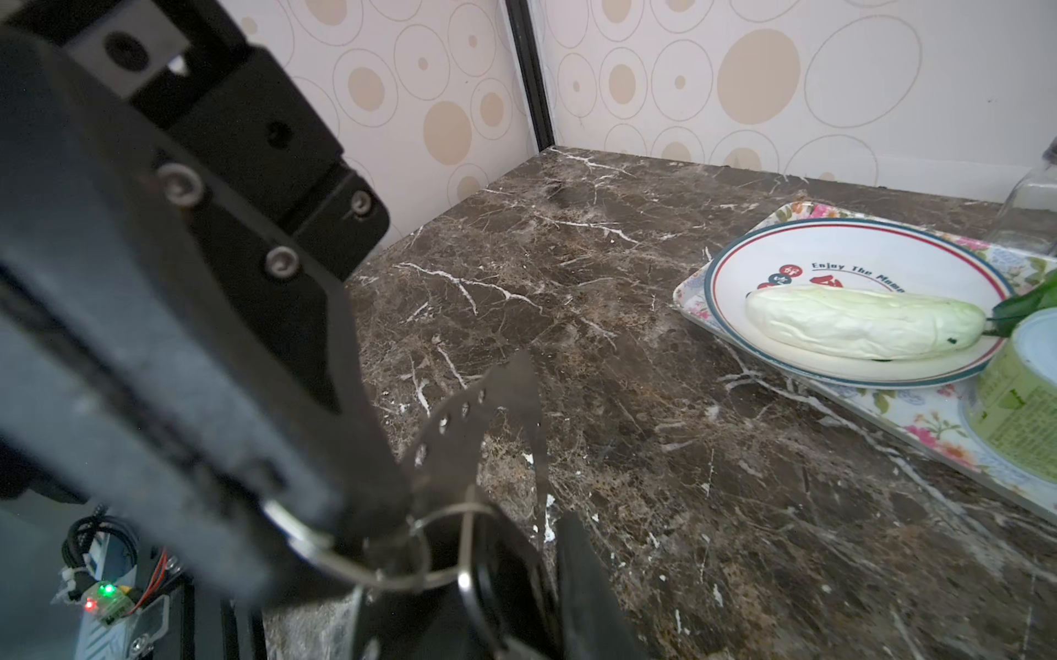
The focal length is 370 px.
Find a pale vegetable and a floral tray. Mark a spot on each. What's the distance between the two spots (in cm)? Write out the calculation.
Pale vegetable: pixel (823, 319), depth ≈ 26.5 cm
Floral tray: pixel (919, 413), depth ≈ 24.6 cm
Gap in the image plane ≈ 7.7 cm
Depth gap = 26.5 - 24.6 = 1.9 cm
Total distance = √(gap in the image plane² + depth gap²) = √(7.7² + 1.9²) = 7.9 cm
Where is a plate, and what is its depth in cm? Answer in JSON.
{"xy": [849, 253], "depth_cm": 34.6}
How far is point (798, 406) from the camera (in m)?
0.28
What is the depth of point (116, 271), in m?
0.04
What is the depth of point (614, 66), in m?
0.64
